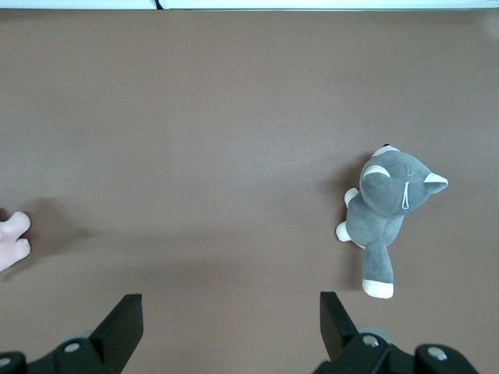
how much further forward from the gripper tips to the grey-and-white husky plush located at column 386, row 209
34.8 centimetres forward.

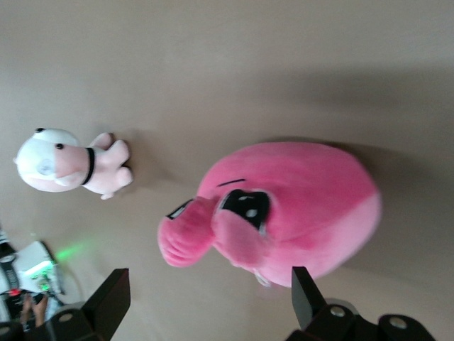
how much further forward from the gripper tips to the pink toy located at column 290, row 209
4.3 centimetres forward.

